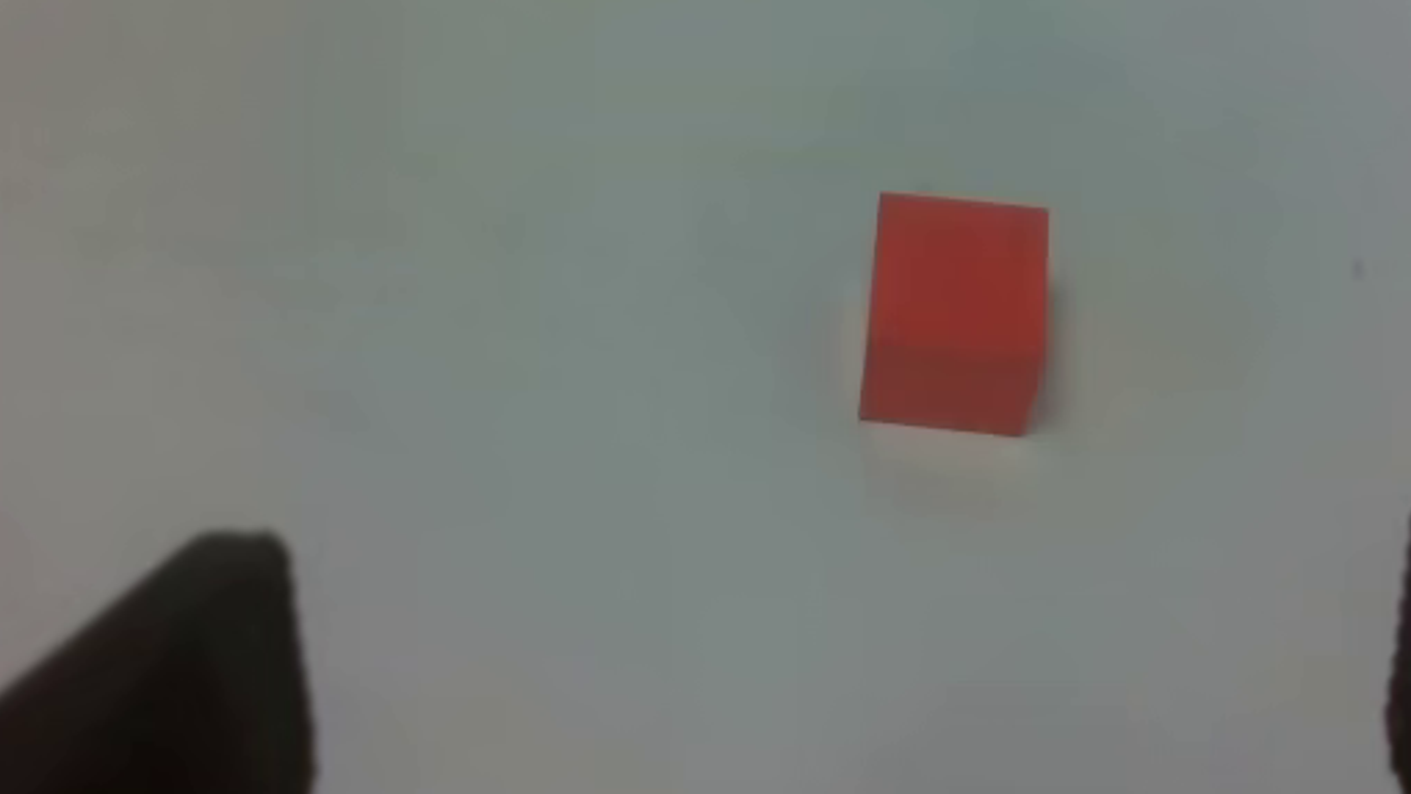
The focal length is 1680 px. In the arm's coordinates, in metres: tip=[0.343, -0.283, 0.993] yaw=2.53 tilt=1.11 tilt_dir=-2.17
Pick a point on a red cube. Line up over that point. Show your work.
Red cube: at (955, 308)
Spot straight below the gripper: below the image
Error right in the image ≈ 0.042 m
Error up in the image ≈ 0.167 m
Image right, in the arm's axes = (cos(yaw), sin(yaw)) = (cos(2.53), sin(2.53)) = (-0.819, 0.574)
Image up, in the arm's axes = (-sin(yaw), cos(yaw)) = (-0.574, -0.819)
Move = error right · image right + error up · image up = 0.042 · (-0.819, 0.574) + 0.167 · (-0.574, -0.819) = (-0.130, -0.113) m
Goal = tip + move = (0.343, -0.283) + (-0.130, -0.113) = (0.213, -0.396) m
Distance to move = √((-0.130)² + (-0.113)²) = 0.172 m
Lined up to begin with (within 0.02 m)? 0.172 ≥ 0.02, so no
